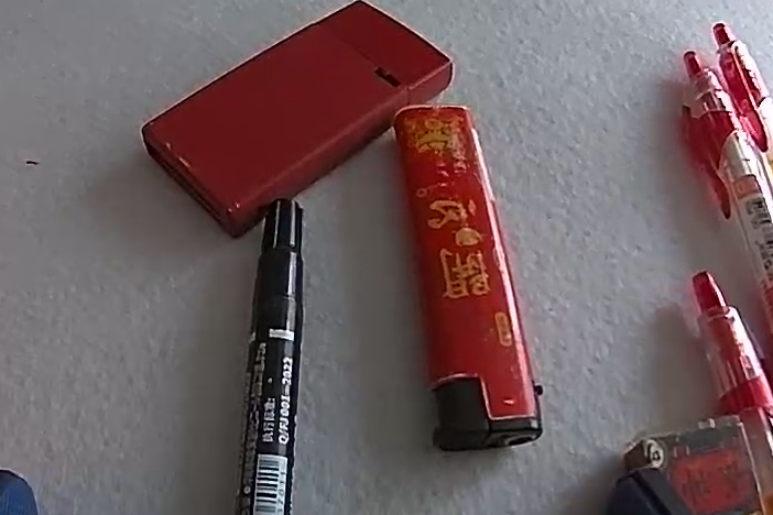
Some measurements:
How wide is the red lighter at (486, 396), so I know how far to open the claw (inches)?
0.7

Could you estimate how far the red lighter at (486, 396) is from the camera (inches)?
4.6

Based on this photo, what's the distance between the red pen at (718, 138) and the red lighter at (486, 396) (inches)?
4.0

